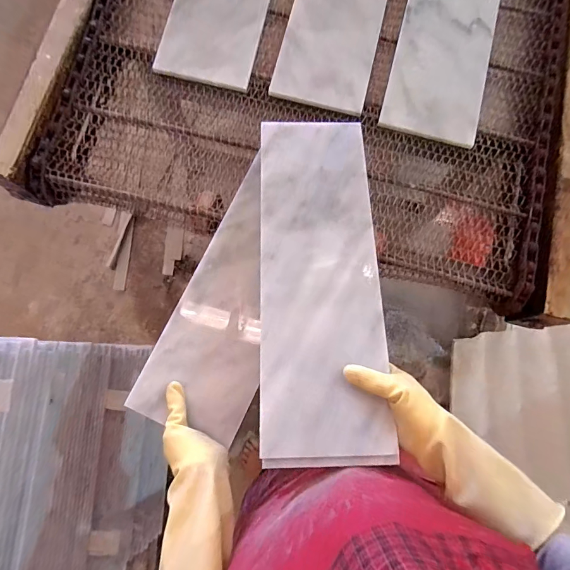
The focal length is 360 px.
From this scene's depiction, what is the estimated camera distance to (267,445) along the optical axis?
15.66 inches

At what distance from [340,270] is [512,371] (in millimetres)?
997

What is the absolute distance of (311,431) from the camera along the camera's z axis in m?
0.40

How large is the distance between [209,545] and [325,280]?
32.3 centimetres

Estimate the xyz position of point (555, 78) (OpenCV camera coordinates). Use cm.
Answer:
(47.9, -36.5, 63.5)

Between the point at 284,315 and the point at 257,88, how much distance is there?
40.9cm

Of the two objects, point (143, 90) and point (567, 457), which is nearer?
point (143, 90)

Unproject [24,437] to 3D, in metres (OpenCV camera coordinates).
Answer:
(-0.389, 0.228, 0.535)

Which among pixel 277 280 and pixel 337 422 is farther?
pixel 277 280

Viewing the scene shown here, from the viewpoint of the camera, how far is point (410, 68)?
0.61m

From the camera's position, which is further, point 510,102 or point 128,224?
point 128,224

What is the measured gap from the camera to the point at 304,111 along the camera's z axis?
0.61 metres

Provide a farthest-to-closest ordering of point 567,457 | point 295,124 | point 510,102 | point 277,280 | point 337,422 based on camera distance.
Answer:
1. point 567,457
2. point 510,102
3. point 295,124
4. point 277,280
5. point 337,422

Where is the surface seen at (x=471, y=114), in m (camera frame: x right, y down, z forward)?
(0.311, -0.285, 0.600)

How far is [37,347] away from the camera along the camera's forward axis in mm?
562

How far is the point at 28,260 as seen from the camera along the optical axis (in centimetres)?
137.3

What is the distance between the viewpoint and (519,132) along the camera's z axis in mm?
620

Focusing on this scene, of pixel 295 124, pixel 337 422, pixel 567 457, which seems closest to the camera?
pixel 337 422

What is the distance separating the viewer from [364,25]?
2.057ft

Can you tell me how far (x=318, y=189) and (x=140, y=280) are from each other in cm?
103.3

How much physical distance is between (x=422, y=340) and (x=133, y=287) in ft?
3.65

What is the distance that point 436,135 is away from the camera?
594mm

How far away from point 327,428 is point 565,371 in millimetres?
1296
